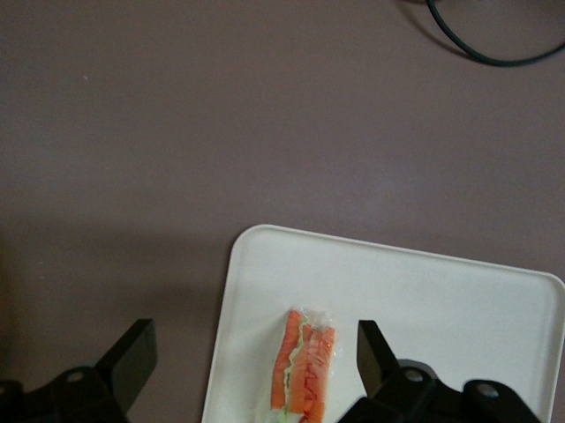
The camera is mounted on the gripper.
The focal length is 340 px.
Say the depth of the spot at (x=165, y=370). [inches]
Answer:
About 13.4 in from the camera.
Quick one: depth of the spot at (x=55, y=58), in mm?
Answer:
324 mm.
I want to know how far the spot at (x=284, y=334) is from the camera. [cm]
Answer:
Close to 33.0 cm.
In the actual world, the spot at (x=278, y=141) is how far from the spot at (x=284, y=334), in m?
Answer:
Just about 0.192 m.
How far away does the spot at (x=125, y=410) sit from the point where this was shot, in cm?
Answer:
The depth is 11.8 cm.
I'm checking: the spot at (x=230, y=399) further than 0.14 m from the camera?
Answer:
yes
